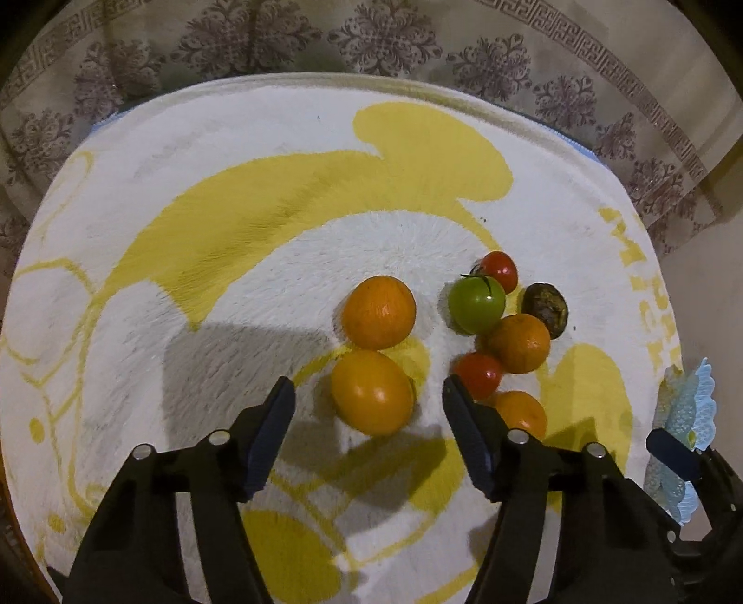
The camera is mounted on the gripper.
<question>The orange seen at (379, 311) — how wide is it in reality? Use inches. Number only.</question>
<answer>1.5</answer>
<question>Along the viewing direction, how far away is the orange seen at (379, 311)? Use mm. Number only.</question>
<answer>127</answer>
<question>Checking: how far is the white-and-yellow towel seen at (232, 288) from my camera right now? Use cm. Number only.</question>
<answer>14.5</answer>
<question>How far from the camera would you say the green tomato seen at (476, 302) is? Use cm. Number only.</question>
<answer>14.8</answer>
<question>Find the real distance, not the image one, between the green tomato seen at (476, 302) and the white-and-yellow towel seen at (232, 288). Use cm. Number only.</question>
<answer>13.4</answer>
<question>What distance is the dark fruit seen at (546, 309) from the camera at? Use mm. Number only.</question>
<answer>164</answer>
